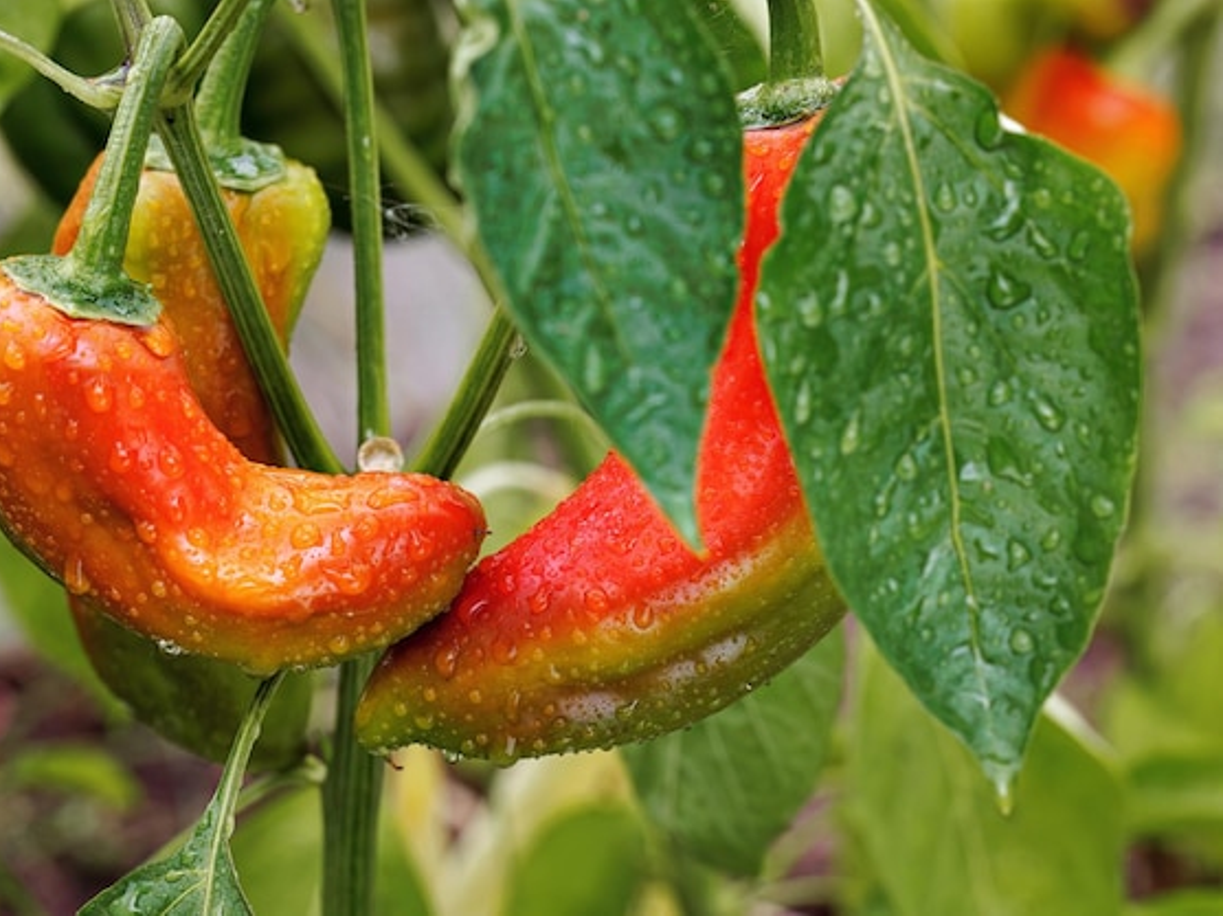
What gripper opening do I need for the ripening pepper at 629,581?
about 0.042 m
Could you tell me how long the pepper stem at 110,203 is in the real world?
about 0.047 m
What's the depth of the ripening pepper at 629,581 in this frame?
about 0.409 m
